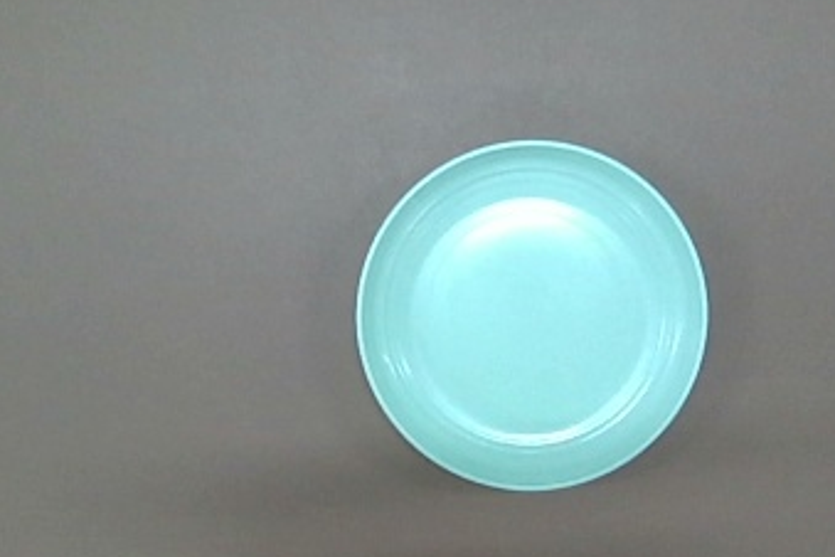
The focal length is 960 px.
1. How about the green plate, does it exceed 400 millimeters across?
no
